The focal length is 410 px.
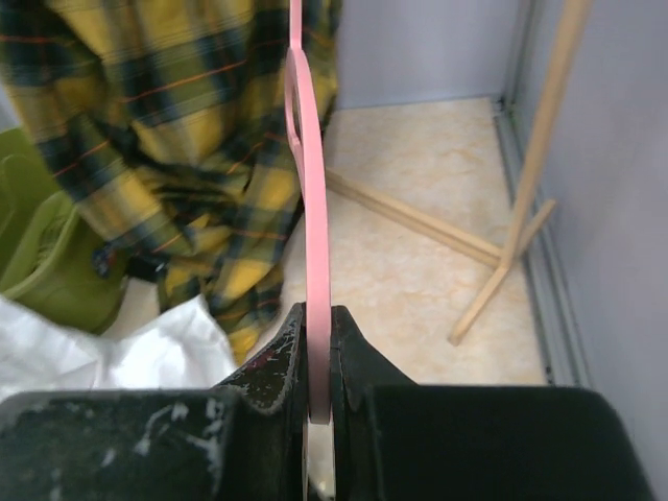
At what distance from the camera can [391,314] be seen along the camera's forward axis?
0.565m

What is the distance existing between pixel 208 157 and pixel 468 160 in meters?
0.450

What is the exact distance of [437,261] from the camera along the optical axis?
0.603m

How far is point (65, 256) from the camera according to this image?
51.9cm

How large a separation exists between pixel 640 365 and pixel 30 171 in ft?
3.236

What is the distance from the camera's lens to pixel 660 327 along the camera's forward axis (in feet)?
1.179

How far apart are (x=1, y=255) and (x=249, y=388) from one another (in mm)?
861

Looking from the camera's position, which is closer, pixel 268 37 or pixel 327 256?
pixel 327 256

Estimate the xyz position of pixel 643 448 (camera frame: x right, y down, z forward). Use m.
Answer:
(0.296, 0.186, 0.387)

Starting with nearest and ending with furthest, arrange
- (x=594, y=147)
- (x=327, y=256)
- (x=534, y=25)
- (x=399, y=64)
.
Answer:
(x=327, y=256) < (x=594, y=147) < (x=534, y=25) < (x=399, y=64)

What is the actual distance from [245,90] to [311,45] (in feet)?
0.334

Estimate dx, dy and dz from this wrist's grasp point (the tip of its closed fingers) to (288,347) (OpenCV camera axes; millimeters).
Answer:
(-7, 2, -51)

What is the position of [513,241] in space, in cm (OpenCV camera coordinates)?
(22.1, -1.5, 50.3)

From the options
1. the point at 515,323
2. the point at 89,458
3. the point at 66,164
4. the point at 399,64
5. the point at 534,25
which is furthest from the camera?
the point at 399,64

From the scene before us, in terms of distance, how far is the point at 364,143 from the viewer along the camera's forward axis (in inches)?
31.14

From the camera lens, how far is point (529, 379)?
48.5cm

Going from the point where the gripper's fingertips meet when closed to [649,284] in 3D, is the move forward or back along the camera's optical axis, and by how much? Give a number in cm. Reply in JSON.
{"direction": "forward", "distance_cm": 22.4}

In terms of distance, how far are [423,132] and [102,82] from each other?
0.549 meters

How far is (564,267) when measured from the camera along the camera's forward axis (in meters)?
0.570

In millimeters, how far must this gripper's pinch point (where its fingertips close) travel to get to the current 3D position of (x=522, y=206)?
380

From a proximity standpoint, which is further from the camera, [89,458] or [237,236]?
[237,236]

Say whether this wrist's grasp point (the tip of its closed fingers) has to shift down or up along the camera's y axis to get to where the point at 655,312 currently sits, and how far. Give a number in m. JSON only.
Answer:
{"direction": "down", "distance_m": 0.033}

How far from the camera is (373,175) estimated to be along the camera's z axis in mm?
733

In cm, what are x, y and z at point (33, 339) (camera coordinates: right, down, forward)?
(-37.2, 10.6, 50.1)

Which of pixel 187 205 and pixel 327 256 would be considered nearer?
pixel 327 256

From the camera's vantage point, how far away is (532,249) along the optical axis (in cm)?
59.0

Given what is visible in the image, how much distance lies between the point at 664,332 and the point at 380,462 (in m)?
0.430
